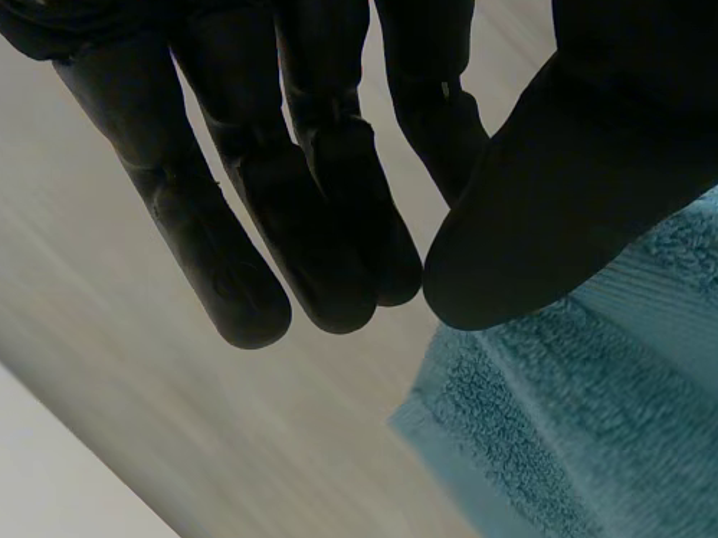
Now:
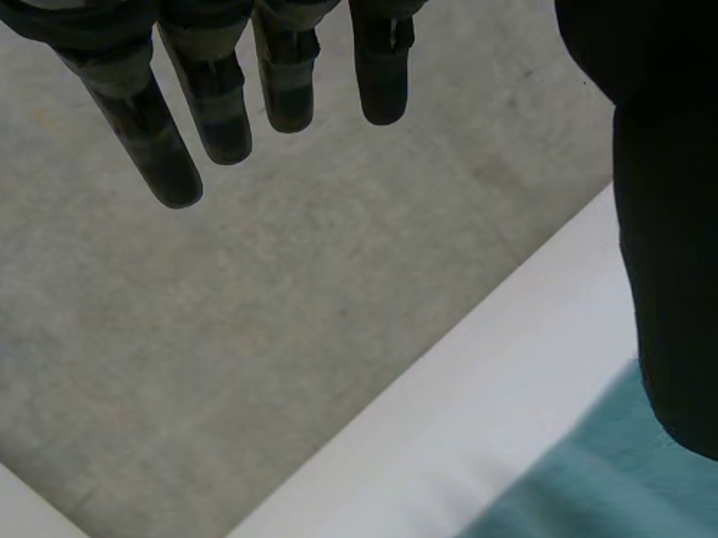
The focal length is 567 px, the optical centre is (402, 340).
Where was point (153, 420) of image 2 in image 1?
[375, 530]
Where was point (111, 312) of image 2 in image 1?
[330, 415]
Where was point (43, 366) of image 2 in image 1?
[265, 476]
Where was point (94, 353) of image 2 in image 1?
[313, 459]
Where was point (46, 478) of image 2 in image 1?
out of view
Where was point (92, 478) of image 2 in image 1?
out of view
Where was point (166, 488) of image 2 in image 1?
out of view
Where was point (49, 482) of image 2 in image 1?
out of view
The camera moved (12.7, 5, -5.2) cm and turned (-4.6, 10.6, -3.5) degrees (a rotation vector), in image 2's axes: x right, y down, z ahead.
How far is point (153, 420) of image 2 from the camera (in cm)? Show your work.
Match in image 1: (375, 530)
Lens distortion: small
With the camera's turn undone = (375, 530) rotated by (4.6, -10.6, 3.5) degrees = (259, 480)
Parallax in x = 259 - 153 = 106 px
Pixels from centre = 259 - 402 = -143 px
Depth = (focal length · move right - pixels from centre · move ahead) / parallax = (567 · 12.7 - (-143) · (-5.2)) / 106 = (7200.9 - 743.6) / 106 = 6457.3 / 106 = 60.9 cm
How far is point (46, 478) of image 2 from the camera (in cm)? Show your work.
Match in image 1: out of view, so can't triangulate
Estimated depth ≈ 58.1 cm
